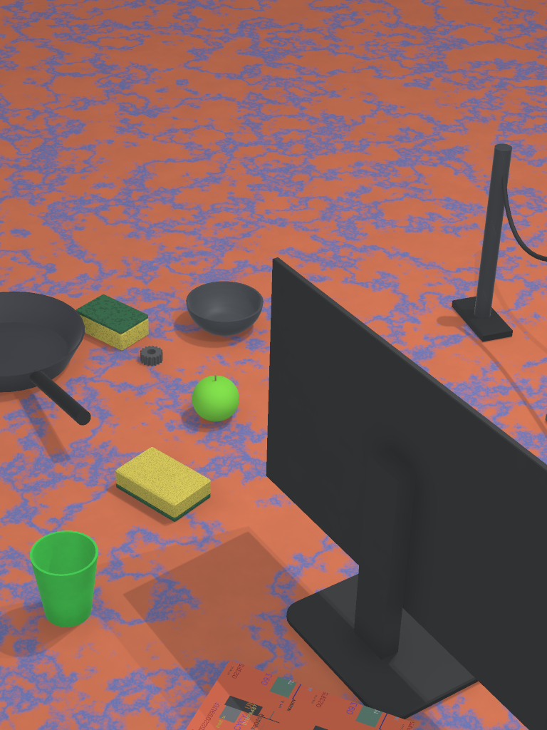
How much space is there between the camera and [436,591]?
63.60 inches

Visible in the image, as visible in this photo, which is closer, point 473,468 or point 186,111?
point 473,468

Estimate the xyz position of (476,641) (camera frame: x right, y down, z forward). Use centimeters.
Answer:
(22.1, 30.1, 157.6)

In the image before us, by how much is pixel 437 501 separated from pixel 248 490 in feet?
1.570

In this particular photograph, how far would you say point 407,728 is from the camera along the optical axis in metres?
1.614

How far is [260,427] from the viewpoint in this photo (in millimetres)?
2109

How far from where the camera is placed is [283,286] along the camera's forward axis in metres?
1.704

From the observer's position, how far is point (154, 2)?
3.537m

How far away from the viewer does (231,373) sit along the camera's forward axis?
2.222 meters

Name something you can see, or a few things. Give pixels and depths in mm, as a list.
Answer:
- sponge (114, 321): 2265 mm
- monitor (407, 517): 1606 mm

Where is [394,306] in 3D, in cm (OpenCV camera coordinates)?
(20.1, -9.7, 239.7)

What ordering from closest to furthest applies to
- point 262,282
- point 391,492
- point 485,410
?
point 391,492
point 485,410
point 262,282

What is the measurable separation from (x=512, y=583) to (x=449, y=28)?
7.265 feet

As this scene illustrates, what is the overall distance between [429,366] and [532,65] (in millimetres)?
1267

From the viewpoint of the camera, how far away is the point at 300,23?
3.444m

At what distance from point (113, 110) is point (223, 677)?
1.632m

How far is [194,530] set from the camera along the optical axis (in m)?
1.916

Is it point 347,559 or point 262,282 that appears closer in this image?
point 347,559
